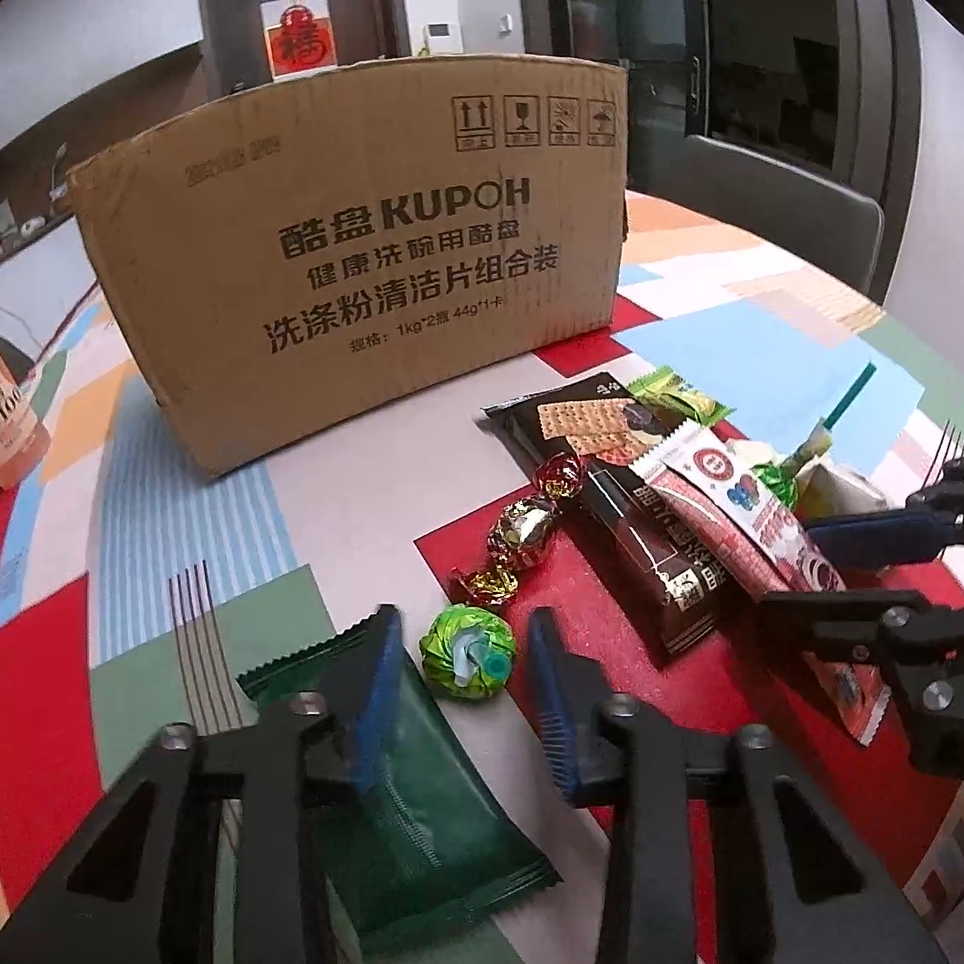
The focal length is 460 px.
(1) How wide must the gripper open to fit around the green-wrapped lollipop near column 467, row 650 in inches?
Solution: 1
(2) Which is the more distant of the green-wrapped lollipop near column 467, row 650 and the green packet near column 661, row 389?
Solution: green packet
